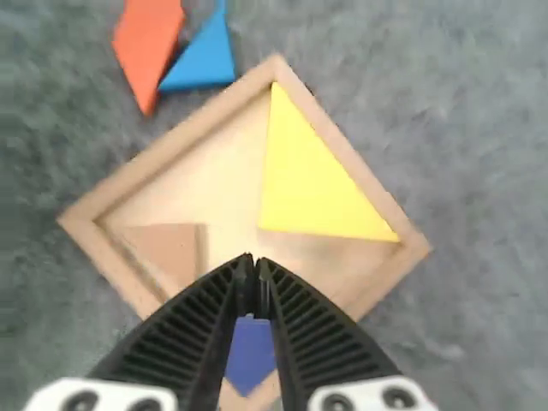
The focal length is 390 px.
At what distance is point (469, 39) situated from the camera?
224mm

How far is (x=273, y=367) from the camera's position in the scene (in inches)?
7.27

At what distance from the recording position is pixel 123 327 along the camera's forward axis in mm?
180

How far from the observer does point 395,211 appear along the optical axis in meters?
0.20

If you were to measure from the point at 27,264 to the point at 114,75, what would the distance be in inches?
3.75

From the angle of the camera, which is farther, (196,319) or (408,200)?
(408,200)

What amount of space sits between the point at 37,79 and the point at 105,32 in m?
0.04

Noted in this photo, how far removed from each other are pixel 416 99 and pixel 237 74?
0.10m

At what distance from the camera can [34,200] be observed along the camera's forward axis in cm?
17.6

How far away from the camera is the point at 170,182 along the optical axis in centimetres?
18.5

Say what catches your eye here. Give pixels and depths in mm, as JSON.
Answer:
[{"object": "purple triangle", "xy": [248, 356], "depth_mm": 182}, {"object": "yellow triangle", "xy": [307, 180], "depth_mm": 189}, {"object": "tan triangle", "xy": [167, 243], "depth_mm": 183}]

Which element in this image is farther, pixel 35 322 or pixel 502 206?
pixel 502 206

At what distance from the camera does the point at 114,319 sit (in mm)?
179

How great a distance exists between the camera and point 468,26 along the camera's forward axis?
22.4 cm

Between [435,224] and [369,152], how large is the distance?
2.14 inches

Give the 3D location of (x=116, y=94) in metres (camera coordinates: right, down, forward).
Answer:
(-0.078, -0.053, 0.184)

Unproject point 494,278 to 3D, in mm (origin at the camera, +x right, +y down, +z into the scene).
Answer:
(119, 41, 218)

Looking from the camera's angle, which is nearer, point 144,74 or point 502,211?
point 144,74
